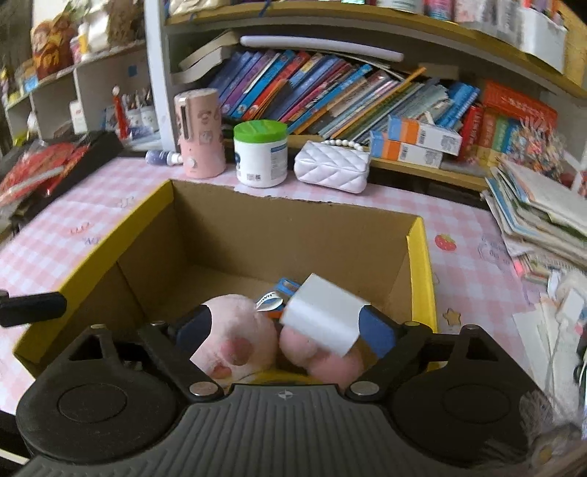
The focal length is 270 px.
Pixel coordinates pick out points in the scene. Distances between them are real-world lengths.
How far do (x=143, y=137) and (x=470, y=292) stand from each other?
86.2cm

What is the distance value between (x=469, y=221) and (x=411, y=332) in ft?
1.43

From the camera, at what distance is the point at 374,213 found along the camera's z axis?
21.1 cm

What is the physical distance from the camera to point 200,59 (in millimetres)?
466

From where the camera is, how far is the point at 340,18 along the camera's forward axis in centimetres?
38.1

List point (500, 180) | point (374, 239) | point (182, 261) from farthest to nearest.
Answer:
point (500, 180), point (182, 261), point (374, 239)

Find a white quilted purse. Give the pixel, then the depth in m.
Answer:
(332, 165), 0.427 m

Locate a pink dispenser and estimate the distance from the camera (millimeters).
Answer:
(200, 136), 448 millimeters

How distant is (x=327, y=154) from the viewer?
445 millimetres

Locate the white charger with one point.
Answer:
(323, 316)

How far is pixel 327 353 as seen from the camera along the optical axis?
0.18m

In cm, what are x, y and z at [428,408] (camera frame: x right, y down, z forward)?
(3.2, 3.6, 4.6)

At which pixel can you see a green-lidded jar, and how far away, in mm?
(261, 154), 424 mm

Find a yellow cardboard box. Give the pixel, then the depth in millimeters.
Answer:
(418,257), 180 millimeters

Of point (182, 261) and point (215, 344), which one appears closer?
point (215, 344)

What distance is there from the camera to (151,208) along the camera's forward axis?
23.3 centimetres

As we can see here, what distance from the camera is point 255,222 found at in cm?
24.9

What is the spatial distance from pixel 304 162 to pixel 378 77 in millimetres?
243

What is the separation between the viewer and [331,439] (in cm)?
4.1

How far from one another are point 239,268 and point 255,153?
213 mm

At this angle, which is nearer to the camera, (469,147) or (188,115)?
(188,115)

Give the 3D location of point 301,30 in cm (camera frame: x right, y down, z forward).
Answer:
(3.8, -44.4, 44.4)

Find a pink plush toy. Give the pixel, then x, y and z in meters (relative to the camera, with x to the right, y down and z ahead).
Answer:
[235, 330], at (-0.031, 0.057, 0.173)
